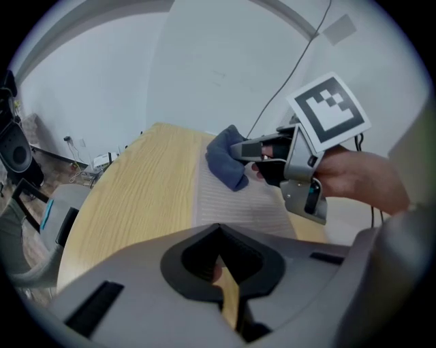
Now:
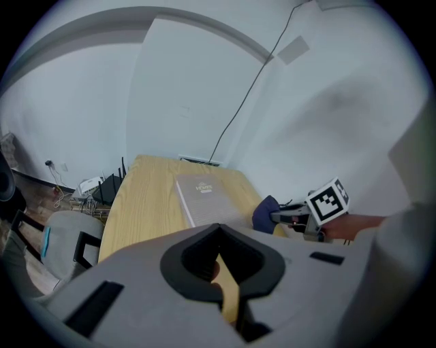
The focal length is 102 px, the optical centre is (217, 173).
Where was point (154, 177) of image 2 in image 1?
[174, 146]
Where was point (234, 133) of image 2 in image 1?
[275, 112]
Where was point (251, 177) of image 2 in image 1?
hidden
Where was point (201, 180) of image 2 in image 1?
hidden
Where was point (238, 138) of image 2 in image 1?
[280, 119]
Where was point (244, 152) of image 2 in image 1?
hidden
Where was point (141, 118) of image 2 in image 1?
[165, 84]
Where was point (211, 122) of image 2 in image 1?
[249, 94]
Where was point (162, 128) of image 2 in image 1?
[189, 96]
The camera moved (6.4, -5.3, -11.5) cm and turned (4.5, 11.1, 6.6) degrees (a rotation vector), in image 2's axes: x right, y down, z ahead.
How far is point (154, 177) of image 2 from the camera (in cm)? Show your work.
Match in image 1: (174, 146)
Lens distortion: too large to triangulate
Depth: about 35.1 cm
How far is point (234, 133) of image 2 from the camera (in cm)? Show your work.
Match in image 1: (275, 112)
Lens distortion: too large to triangulate
Depth: about 65.1 cm
